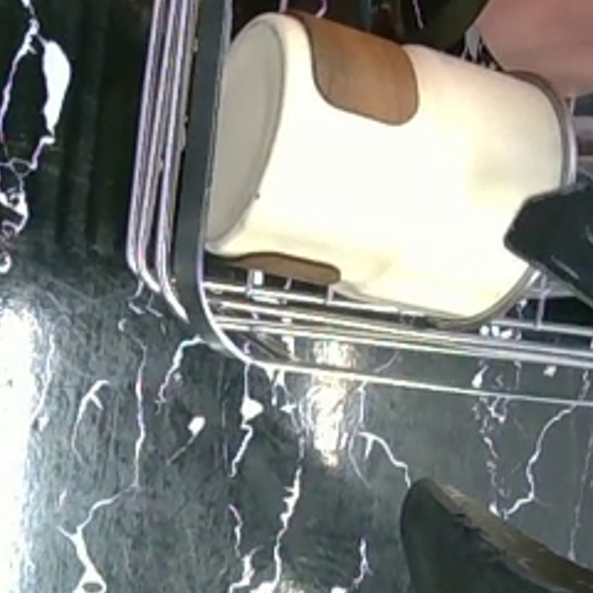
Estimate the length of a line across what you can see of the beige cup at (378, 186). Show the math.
Real span ≈ 6.6 cm
Opposite edges: (350, 292), (417, 47)
Span in the image = sqrt((417 - 350)^2 + (292 - 47)^2) = 254 px
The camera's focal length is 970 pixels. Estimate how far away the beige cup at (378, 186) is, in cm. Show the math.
Depth = focal length * real span / span in the image = 970 * 6.6 / 254 = 25.2 cm
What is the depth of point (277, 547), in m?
0.354
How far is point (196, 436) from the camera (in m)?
0.336
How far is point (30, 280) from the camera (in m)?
0.306
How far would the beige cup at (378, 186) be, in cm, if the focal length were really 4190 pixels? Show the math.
Depth = focal length * real span / span in the image = 4190 * 6.6 / 254 = 108.9 cm
